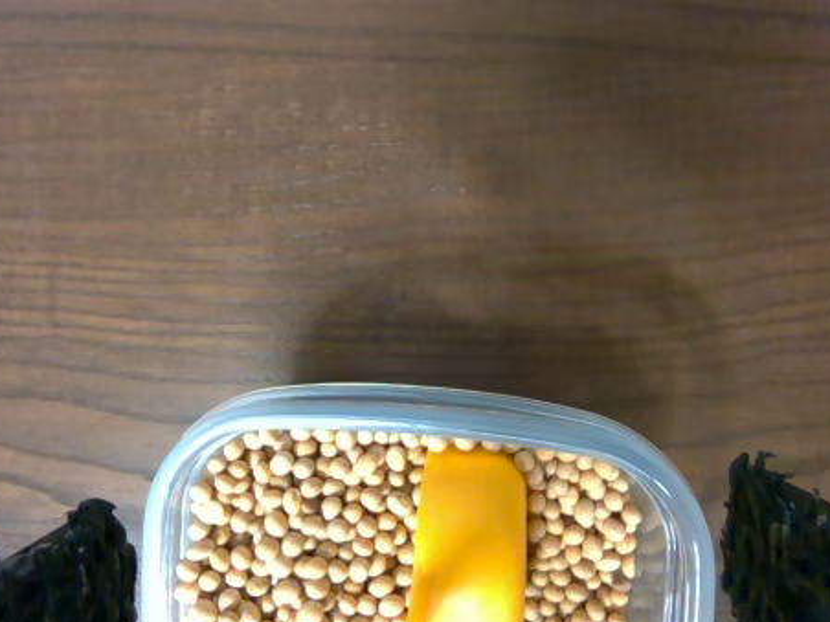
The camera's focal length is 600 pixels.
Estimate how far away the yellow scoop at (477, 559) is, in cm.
17.5
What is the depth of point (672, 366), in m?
0.222
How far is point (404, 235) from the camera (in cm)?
22.9
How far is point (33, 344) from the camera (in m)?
0.250
